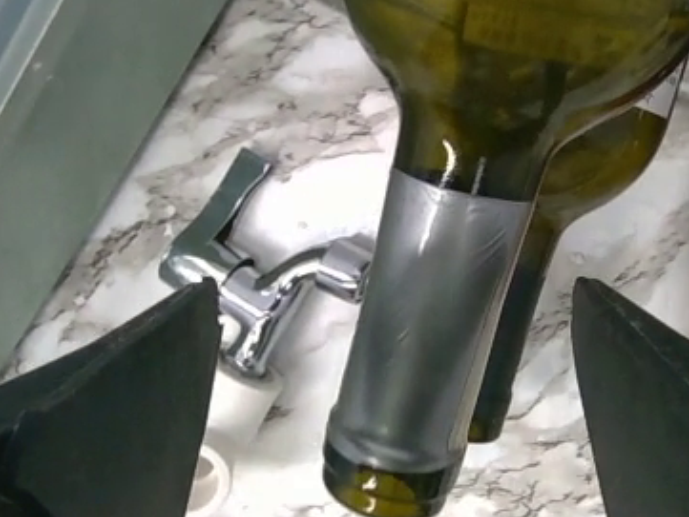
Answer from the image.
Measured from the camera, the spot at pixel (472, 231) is 0.14 m away.
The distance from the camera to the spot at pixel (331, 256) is 0.30 m.
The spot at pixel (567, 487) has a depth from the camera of 0.29 m.
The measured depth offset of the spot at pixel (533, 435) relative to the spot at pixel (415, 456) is 0.15 m.
